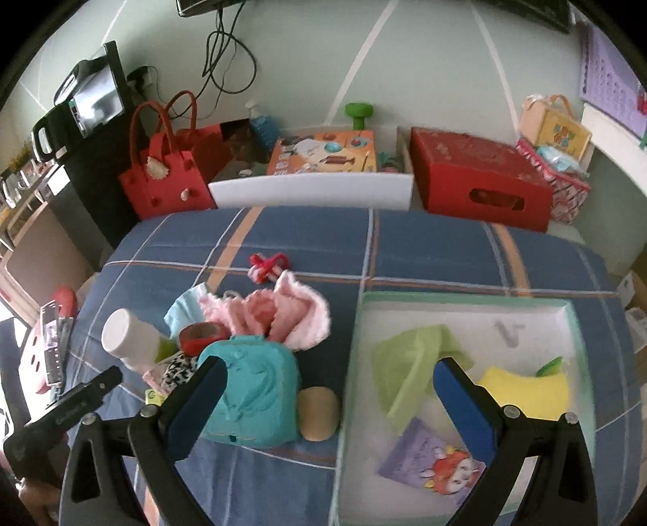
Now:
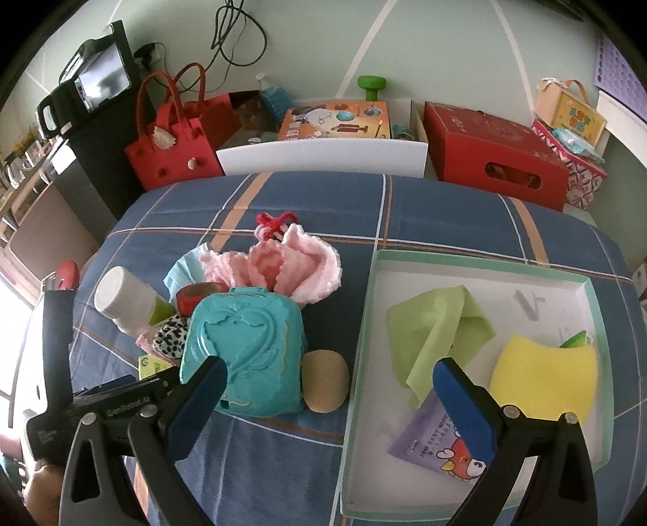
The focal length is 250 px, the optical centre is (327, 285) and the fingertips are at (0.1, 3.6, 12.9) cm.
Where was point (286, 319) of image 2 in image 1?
[282, 366]
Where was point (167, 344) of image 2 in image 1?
[176, 385]
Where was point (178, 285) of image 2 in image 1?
[179, 324]
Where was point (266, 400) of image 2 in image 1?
[268, 435]
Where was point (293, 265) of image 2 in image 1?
[286, 312]
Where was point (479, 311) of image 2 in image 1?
[458, 345]
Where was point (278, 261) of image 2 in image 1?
[271, 307]
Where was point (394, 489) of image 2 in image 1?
[382, 505]
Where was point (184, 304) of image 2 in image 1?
[188, 346]
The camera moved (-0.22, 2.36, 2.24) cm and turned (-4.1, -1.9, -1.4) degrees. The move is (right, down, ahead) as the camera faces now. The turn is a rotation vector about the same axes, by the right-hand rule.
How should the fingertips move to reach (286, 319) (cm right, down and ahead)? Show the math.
Match in image 1: (282, 366)
Lens distortion: too large to triangulate
Estimated depth ≈ 14.9 cm
Right of the camera = (x − centre x) × depth ÷ focal length = (286 − 327) × 14.9 ÷ 250 = -2.4 cm
Down from the camera = (y − centre y) × depth ÷ focal length = (319 − 285) × 14.9 ÷ 250 = 2.0 cm
From the fingertips = (right, down, depth) − fingertips = (-2.4, 2.0, 14.9) − (0.1, 3.6, 12.9) = (-2.5, -1.6, 2.0) cm
Between the fingers? no
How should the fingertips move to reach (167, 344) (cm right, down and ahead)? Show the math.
Match in image 1: (176, 385)
Lens distortion: too large to triangulate
Estimated depth ≈ 15.5 cm
Right of the camera ≈ -12.0 cm
Down from the camera ≈ 4.4 cm
From the fingertips = (right, down, depth) − fingertips = (-12.0, 4.4, 15.5) − (0.1, 3.6, 12.9) = (-12.1, 0.8, 2.6) cm
Between the fingers? no
